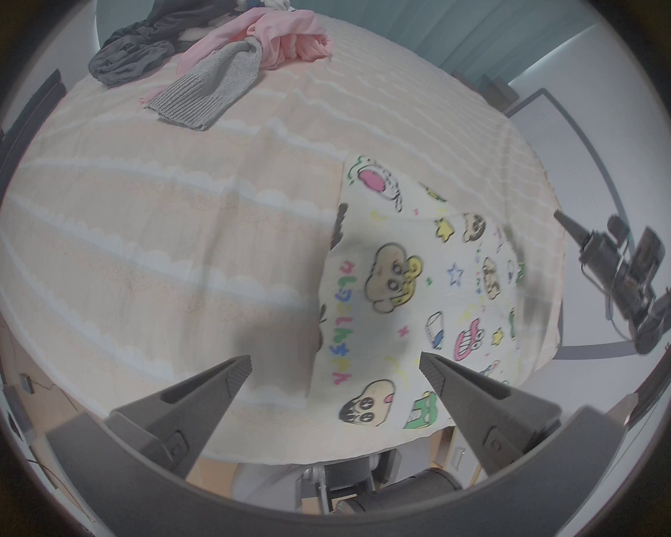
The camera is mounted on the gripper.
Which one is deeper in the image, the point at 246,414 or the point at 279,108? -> The point at 279,108.
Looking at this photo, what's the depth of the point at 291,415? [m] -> 0.116 m.
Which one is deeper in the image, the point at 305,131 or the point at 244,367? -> The point at 305,131.
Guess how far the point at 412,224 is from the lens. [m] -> 0.140 m.
